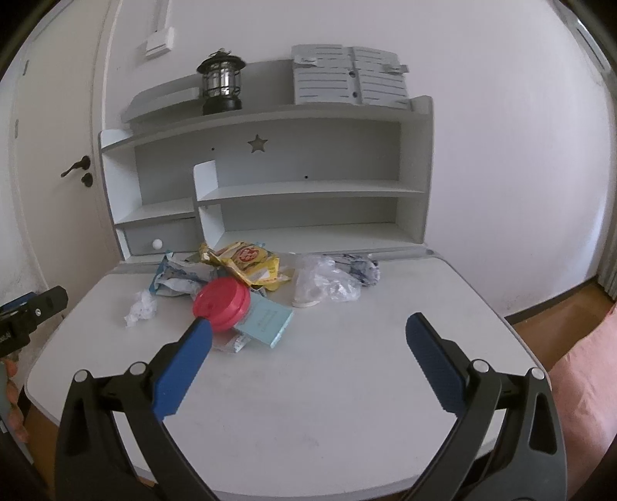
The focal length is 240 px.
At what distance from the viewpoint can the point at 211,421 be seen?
17.6 centimetres

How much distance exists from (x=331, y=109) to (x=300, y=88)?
3.73 inches

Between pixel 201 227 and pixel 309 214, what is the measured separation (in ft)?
0.92

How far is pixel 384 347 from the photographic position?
10.28 inches

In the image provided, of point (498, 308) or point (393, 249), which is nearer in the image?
point (393, 249)

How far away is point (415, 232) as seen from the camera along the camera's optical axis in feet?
1.75

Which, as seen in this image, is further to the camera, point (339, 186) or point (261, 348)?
point (339, 186)

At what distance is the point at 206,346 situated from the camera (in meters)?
0.10

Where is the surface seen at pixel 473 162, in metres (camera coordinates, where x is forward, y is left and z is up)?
(0.590, -0.535, 0.300)

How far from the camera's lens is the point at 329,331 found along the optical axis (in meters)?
0.29

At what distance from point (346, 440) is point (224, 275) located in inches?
10.23

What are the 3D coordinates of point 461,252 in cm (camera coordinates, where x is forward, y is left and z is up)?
(73.9, -55.6, 0.8)

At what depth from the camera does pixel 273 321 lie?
27.3 cm

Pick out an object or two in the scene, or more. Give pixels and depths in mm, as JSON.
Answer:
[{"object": "grey-white crumpled scrap", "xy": [362, 270], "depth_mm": 362}, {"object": "slatted grey board", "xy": [347, 77], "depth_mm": 417}, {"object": "light-blue card", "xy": [266, 320], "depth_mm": 274}]

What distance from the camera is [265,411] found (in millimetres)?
192

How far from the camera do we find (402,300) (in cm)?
33.9

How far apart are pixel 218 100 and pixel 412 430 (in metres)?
0.62

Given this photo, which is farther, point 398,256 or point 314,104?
point 398,256
